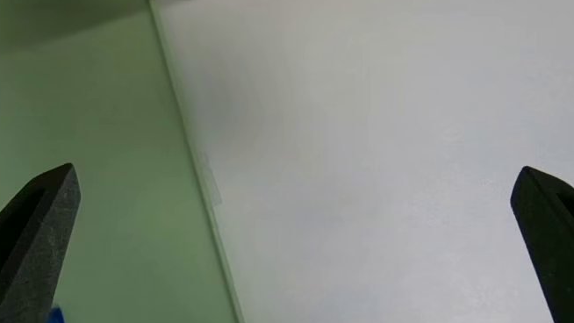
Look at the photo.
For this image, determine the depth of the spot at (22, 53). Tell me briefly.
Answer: 0.324 m.
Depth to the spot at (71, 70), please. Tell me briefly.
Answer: Around 0.324 m.
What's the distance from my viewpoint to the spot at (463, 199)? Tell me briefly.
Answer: About 0.325 m from the camera.
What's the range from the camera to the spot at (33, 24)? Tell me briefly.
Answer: Depth: 0.323 m.
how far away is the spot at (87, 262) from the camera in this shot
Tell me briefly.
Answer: Close to 0.326 m.
